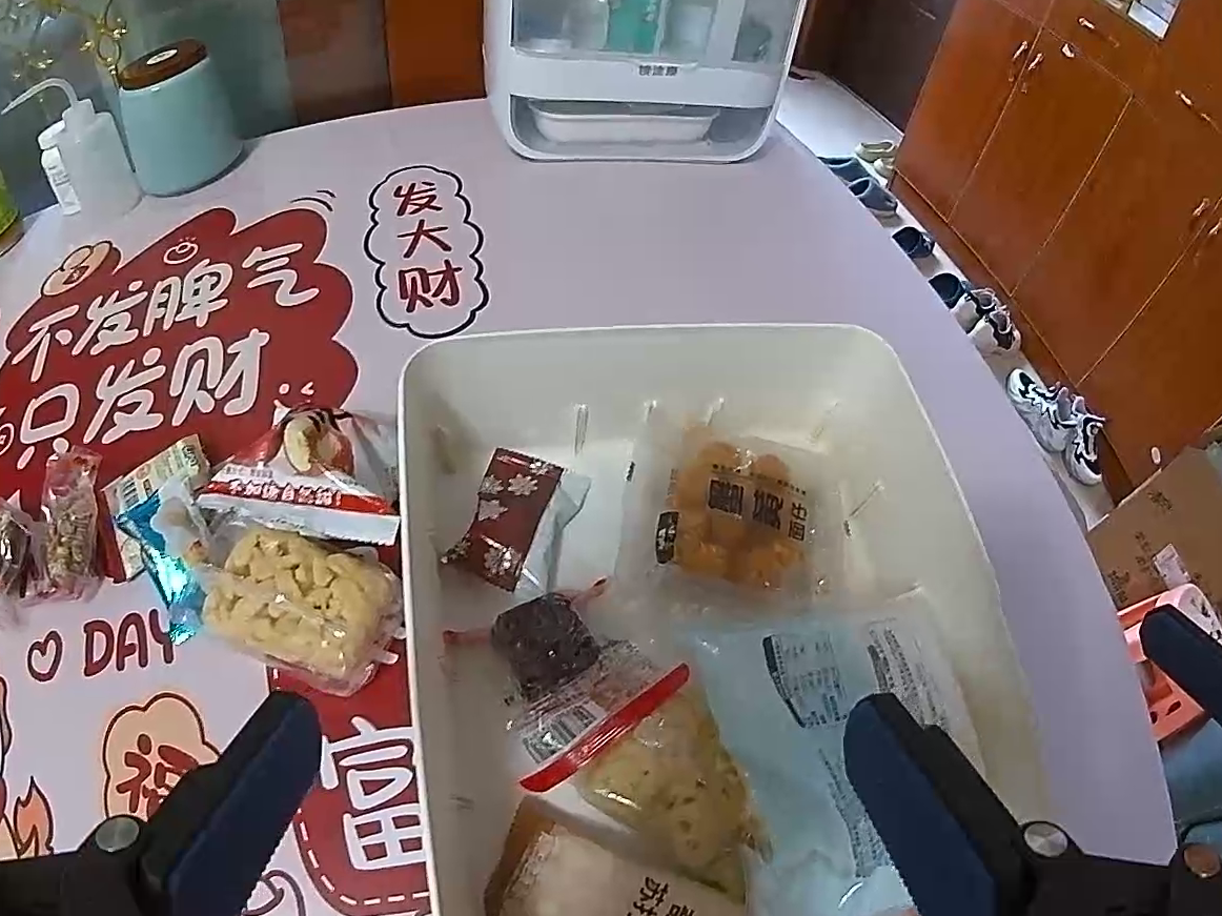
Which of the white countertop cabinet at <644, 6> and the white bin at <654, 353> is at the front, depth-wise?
the white bin
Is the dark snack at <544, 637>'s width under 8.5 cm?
yep
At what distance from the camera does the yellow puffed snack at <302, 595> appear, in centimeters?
approximately 27.0 cm
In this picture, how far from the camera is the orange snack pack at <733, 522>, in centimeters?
approximately 28.6 cm
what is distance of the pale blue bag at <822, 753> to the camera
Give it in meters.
approximately 0.224 m
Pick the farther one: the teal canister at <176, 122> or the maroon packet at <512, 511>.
the teal canister
